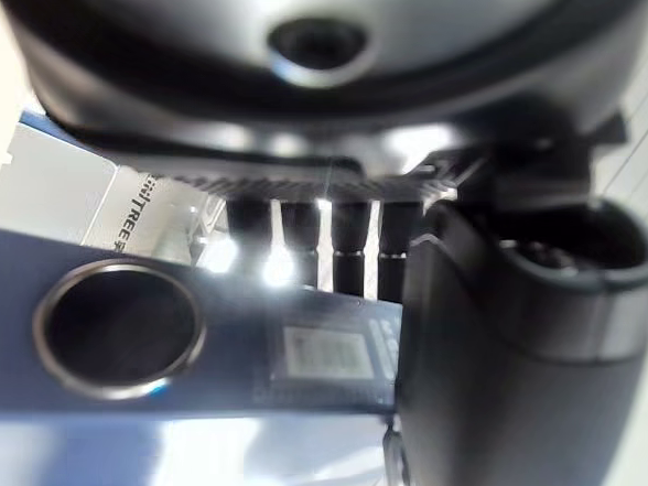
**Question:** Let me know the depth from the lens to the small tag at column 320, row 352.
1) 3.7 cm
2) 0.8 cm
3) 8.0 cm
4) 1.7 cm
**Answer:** 3

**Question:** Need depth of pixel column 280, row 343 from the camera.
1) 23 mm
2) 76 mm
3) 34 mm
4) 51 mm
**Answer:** 2

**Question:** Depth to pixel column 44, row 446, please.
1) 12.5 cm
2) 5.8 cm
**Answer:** 2

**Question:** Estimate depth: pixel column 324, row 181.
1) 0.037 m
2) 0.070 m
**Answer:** 2

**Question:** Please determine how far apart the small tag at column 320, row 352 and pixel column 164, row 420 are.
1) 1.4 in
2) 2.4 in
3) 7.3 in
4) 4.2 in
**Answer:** 1

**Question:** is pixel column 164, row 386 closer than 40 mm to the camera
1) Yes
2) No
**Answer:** 2

